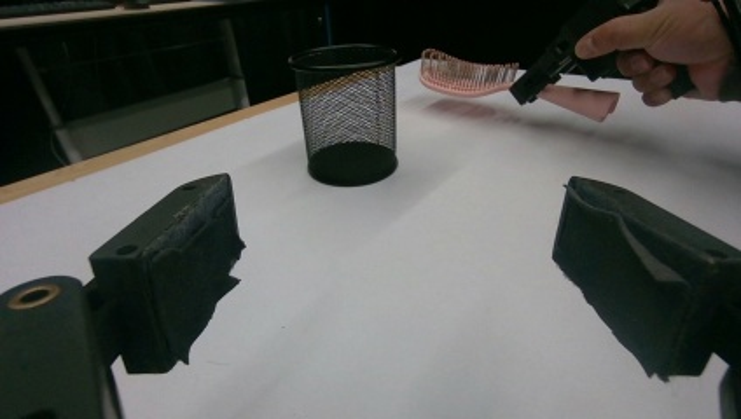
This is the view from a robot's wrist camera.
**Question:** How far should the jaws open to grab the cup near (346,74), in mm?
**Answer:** approx. 76 millimetres

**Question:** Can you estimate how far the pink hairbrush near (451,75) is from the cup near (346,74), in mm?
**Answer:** approx. 226 millimetres

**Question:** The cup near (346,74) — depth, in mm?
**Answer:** approx. 272 millimetres

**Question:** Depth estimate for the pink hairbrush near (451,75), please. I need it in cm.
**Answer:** approx. 45.6 centimetres

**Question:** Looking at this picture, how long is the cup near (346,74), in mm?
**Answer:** approx. 127 millimetres

